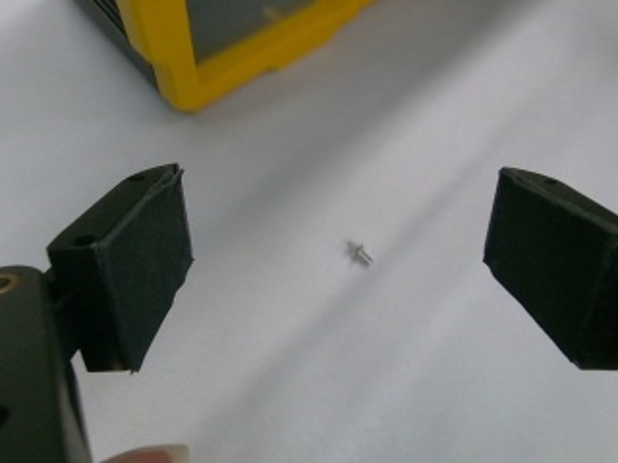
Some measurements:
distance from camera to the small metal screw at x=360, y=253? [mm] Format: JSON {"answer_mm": 239}
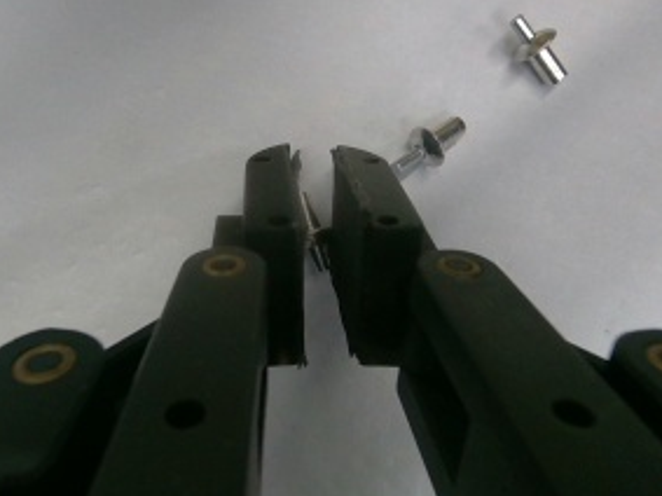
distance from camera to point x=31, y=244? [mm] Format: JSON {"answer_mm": 102}
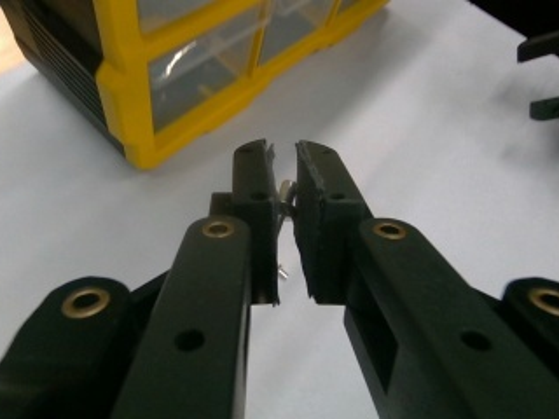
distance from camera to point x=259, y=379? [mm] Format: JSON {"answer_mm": 260}
